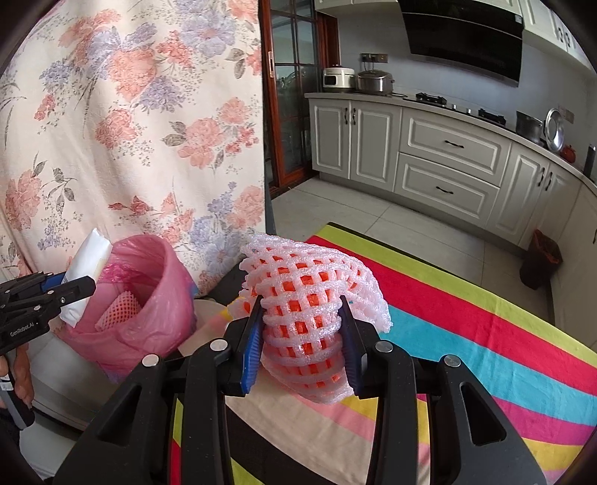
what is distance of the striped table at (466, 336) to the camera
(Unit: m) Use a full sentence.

The striped table at (466, 336) is at a depth of 0.242 m.

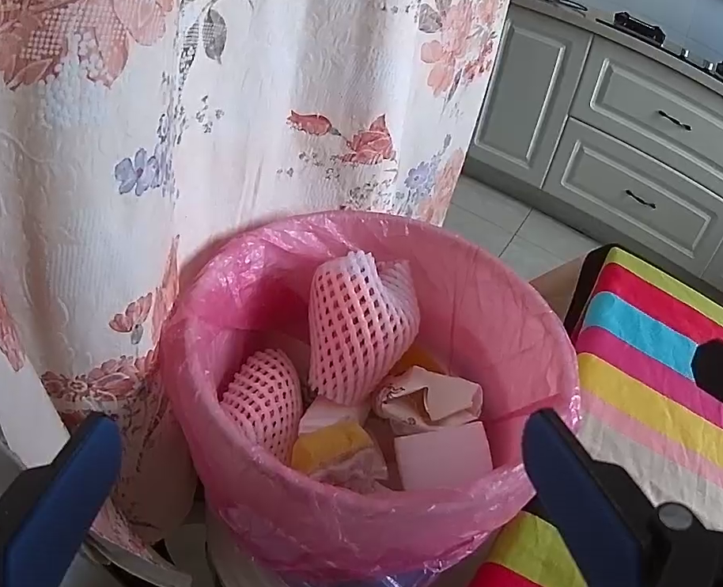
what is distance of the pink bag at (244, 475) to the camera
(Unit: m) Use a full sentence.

The pink bag at (244, 475) is at a depth of 0.208 m.

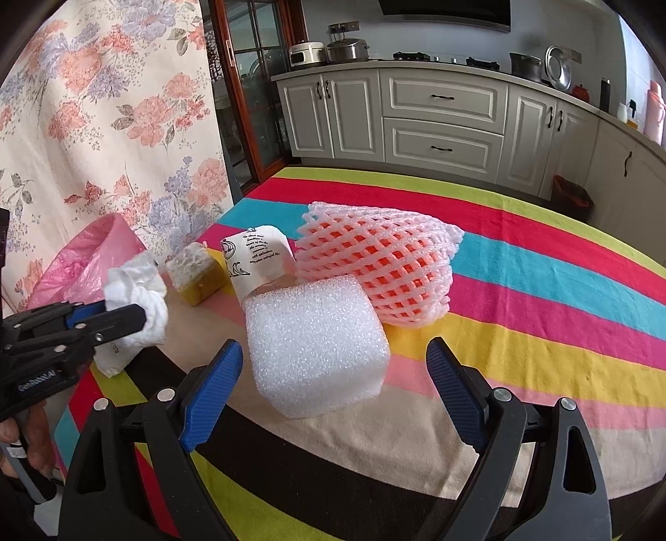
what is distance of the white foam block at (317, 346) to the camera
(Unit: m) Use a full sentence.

The white foam block at (317, 346) is at a depth of 0.108 m.

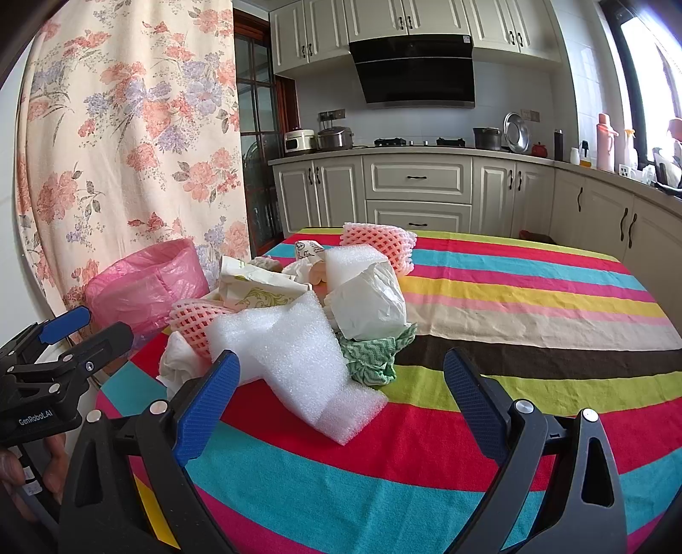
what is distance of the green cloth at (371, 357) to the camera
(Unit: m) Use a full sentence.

The green cloth at (371, 357) is at a depth of 0.203 m.

